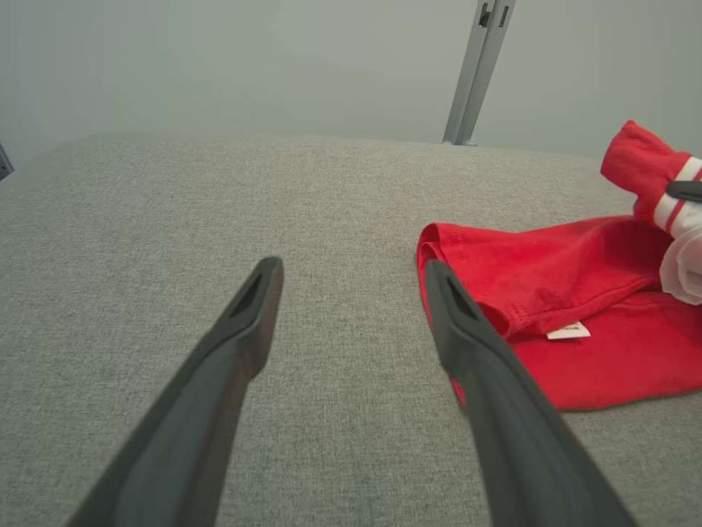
Operator: Distance of point (x=476, y=102) from the lens?
Robot: About 72 cm.
Operator: Distance of the garment located at (x=534, y=277) from the lens?
Robot: About 23 cm.
Operator: Distance of point (x=477, y=121) from the lens?
Robot: About 75 cm.
Operator: Distance of point (x=234, y=354) from the lens?
Robot: About 7 cm.
